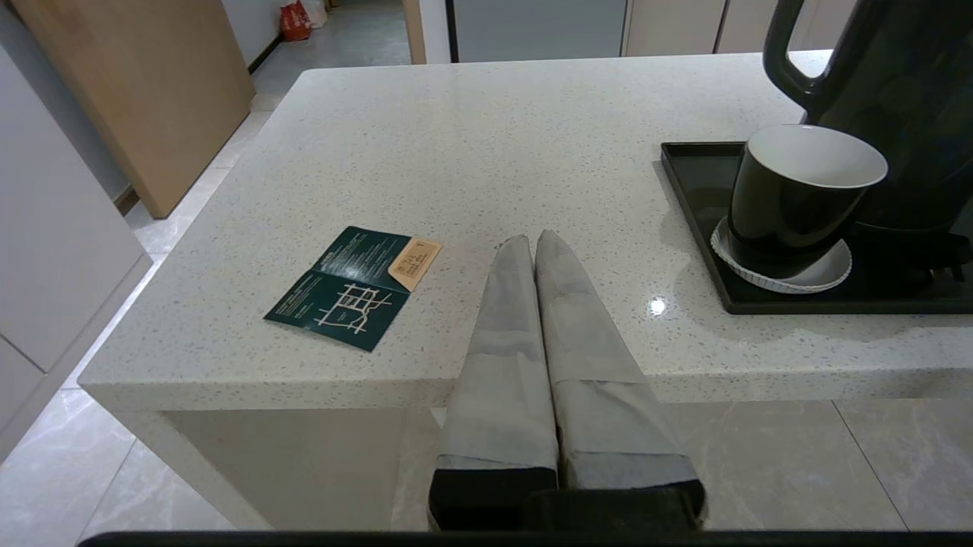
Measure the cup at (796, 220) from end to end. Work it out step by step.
Physical size ≈ 12.0 cm
Endpoints: (778, 278), (826, 128)
Apparent size = sqrt((826 - 778)^2 + (278 - 128)^2) = 157 px
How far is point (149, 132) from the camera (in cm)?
187.6
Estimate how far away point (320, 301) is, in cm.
39.8
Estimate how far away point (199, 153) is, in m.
2.200
